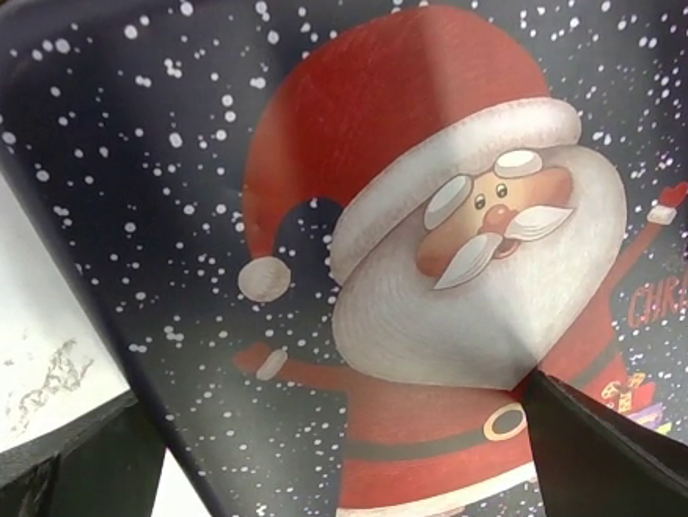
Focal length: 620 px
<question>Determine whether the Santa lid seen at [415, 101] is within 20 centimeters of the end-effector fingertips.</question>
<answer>yes</answer>
